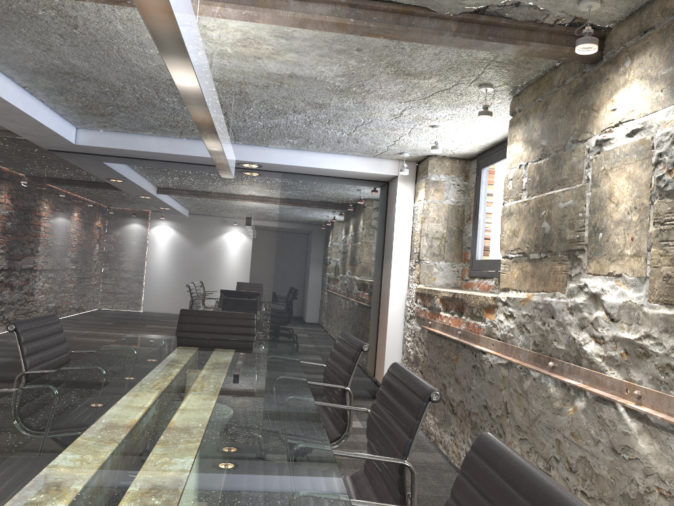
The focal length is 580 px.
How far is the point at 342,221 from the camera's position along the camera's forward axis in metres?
5.39

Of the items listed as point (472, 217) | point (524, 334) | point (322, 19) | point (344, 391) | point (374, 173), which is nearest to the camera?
point (322, 19)

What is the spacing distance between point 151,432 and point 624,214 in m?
1.69

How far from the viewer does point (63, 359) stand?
2728mm

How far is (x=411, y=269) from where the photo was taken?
5.00 m

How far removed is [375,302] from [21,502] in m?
4.51

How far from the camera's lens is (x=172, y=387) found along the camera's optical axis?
1954 millimetres

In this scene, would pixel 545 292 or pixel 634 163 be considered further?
pixel 545 292

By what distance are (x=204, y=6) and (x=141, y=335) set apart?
6.07ft

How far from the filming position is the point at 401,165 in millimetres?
5073

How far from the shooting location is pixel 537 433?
253 centimetres

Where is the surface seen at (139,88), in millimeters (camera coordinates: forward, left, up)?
(3521, 1189, 991)

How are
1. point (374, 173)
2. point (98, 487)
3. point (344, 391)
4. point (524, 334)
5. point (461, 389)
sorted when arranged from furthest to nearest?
point (374, 173) > point (461, 389) > point (524, 334) > point (344, 391) > point (98, 487)

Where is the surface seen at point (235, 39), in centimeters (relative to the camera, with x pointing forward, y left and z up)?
(264, 46, 96)

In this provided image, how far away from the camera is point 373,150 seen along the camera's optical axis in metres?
4.78

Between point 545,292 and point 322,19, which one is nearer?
point 322,19

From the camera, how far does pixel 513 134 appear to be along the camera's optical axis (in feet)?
10.1

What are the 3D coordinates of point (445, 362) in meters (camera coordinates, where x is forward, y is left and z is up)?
(3.84, -0.71, -0.72)

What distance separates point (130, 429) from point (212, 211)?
3.97m

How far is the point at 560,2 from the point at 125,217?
414 centimetres

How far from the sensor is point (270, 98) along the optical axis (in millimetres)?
3523

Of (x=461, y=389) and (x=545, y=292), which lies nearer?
(x=545, y=292)

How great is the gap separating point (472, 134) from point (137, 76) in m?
2.19
